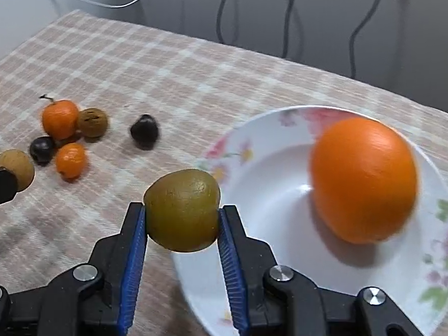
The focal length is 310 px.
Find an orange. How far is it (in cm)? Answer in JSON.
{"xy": [361, 165], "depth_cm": 13.7}
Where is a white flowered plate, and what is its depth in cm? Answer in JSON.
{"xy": [259, 163], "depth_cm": 20.2}
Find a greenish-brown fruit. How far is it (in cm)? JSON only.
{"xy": [182, 202], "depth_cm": 11.1}
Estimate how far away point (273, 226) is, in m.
0.185
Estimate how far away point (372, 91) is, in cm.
26.0
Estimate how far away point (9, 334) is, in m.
0.060
